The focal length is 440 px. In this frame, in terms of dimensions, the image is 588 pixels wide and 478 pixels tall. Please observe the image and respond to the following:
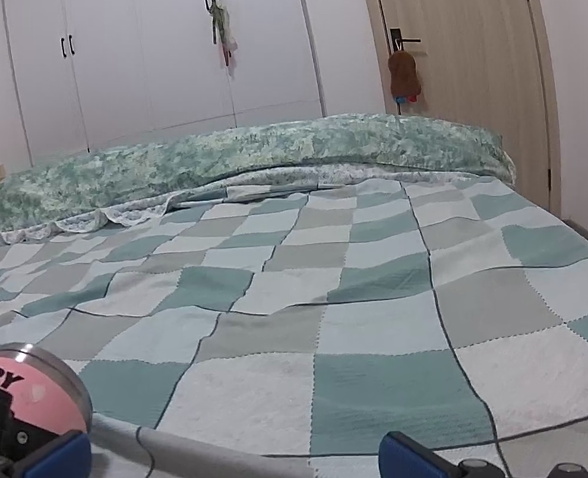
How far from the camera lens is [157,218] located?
0.953m

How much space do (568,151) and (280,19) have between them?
158.1 cm

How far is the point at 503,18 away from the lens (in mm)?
1887

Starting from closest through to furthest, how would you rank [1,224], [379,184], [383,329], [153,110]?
[383,329] < [379,184] < [1,224] < [153,110]

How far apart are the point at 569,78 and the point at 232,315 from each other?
2208 mm

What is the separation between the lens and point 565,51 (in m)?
1.761

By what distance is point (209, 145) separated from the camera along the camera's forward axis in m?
1.104

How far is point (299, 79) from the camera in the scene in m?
2.105

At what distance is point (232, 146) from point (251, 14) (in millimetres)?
1327

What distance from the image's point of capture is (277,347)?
1.107 feet

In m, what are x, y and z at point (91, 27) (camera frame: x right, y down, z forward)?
(-1.063, -1.254, 2.110)

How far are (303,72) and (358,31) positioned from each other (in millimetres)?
351

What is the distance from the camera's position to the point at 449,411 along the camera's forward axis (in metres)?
0.222

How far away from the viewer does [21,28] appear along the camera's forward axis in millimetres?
2135

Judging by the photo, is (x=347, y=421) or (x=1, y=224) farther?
(x=1, y=224)

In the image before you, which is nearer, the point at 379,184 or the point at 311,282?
the point at 311,282

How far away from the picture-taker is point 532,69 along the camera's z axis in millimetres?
1936

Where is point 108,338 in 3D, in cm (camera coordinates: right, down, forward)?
(-18.2, 9.3, 39.9)

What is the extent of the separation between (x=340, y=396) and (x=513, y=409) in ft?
0.353

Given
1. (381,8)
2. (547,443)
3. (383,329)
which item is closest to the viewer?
(547,443)

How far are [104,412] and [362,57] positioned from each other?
82.77 inches

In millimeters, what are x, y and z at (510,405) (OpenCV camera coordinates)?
(127, 88, 219)

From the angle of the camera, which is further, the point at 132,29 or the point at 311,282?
the point at 132,29
